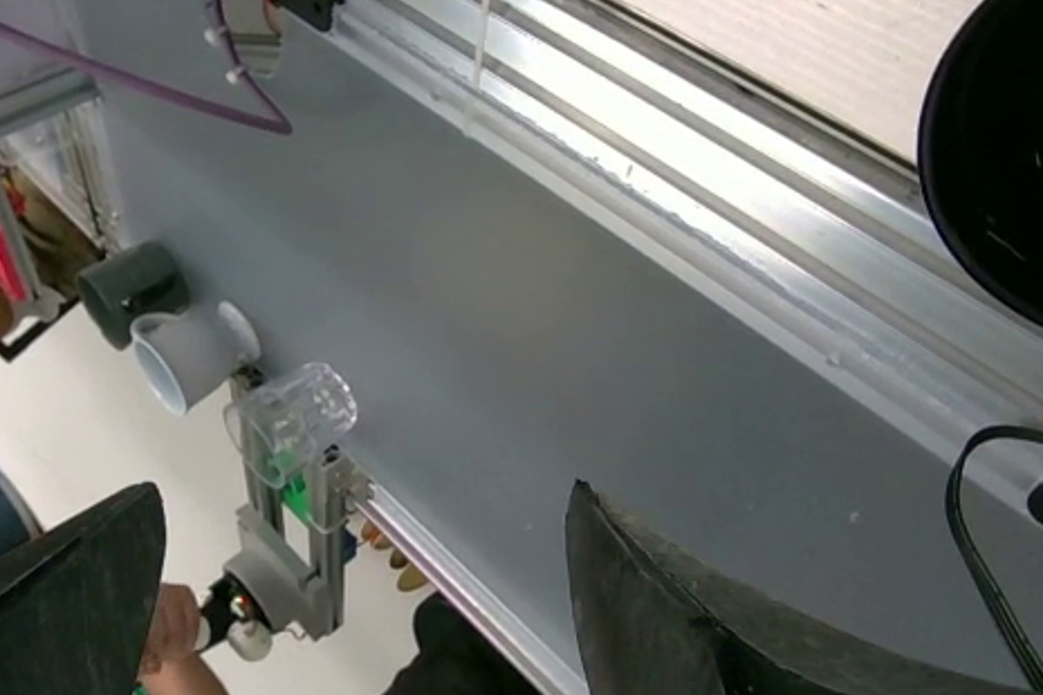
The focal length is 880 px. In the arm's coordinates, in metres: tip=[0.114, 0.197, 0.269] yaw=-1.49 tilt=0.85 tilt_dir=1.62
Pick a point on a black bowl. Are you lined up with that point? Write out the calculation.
Black bowl: at (1005, 135)
Where the gripper would land, going straight down: (933, 90)
Offset right in the image ≈ 0.018 m
Offset up in the image ≈ -0.012 m
Image right, in the arm's axes = (cos(yaw), sin(yaw)) = (cos(-1.49), sin(-1.49)) = (0.081, -0.997)
Image up, in the arm's axes = (-sin(yaw), cos(yaw)) = (0.997, 0.081)
Move = offset right × image right + offset up × image up = 0.018 × (0.081, -0.997) + (-0.012) × (0.997, 0.081) = (-0.011, -0.019) m
Target = tip + move = (0.114, 0.197) + (-0.011, -0.019) = (0.103, 0.178) m
Distance to move = √((-0.011)² + (-0.019)²) = 0.022 m
Lined up (within 0.02 m)? 0.022 ≥ 0.02, so no
